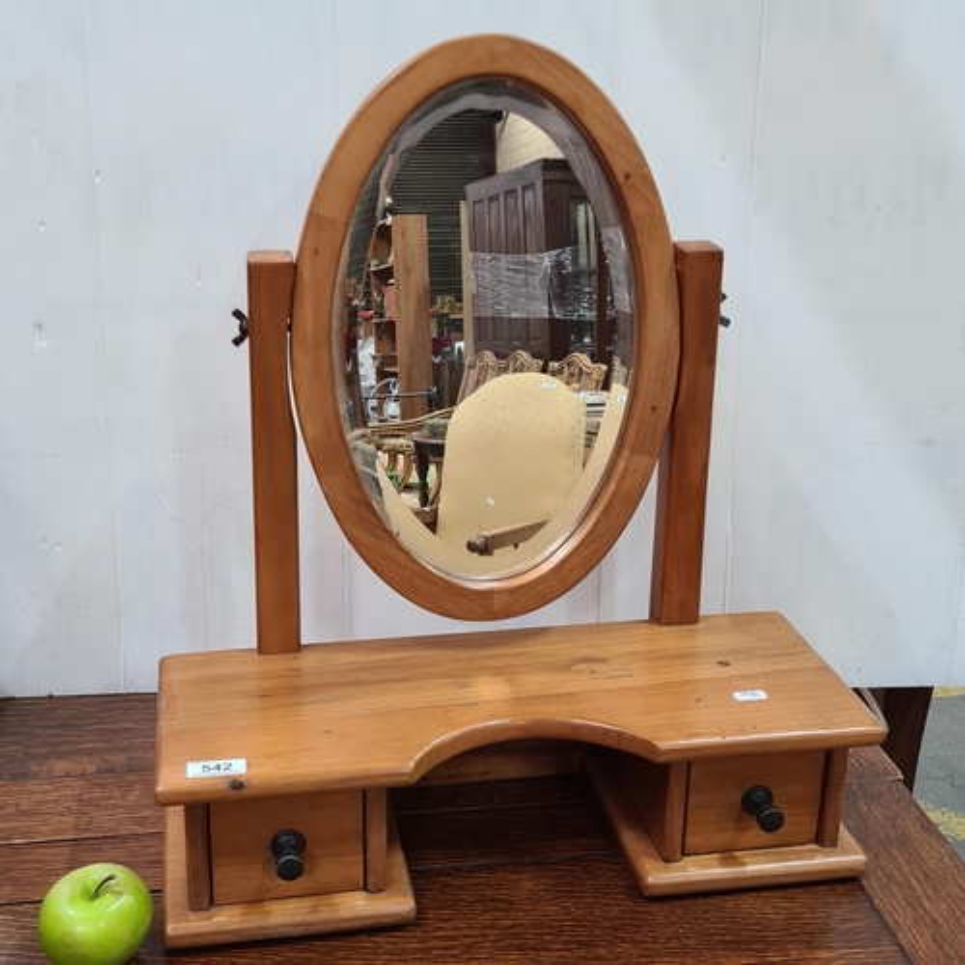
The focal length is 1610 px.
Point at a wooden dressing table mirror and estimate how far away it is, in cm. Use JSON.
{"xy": [495, 701], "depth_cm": 116.7}
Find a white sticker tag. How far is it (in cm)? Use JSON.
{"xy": [217, 769], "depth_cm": 108.0}
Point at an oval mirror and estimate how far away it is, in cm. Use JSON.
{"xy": [483, 327], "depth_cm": 120.5}
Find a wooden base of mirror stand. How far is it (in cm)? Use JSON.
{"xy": [479, 701], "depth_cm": 116.7}
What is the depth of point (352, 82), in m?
1.329
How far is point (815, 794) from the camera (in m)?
1.185
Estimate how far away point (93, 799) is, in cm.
126.1
